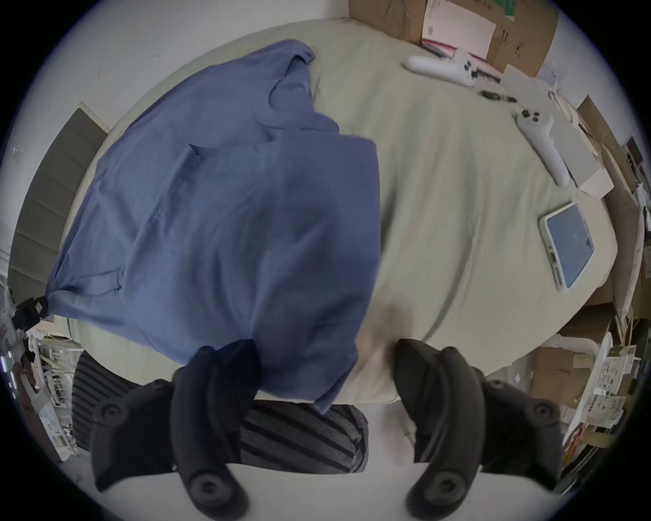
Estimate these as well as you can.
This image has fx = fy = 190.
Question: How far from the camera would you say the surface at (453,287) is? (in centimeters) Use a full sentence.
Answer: The surface at (453,287) sits 10.7 cm from the camera.

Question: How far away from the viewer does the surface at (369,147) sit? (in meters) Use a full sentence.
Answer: Measured from the camera, the surface at (369,147) is 0.127 m away.

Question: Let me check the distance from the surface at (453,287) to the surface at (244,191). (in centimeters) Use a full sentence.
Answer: The surface at (244,191) lies at a distance from the surface at (453,287) of about 15.9 cm.

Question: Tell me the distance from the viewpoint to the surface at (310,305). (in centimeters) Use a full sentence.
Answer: The surface at (310,305) appears at a camera distance of 11.2 cm.

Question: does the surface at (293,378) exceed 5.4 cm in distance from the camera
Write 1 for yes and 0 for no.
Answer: 1

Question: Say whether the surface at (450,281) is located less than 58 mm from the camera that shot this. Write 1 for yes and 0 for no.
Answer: 0

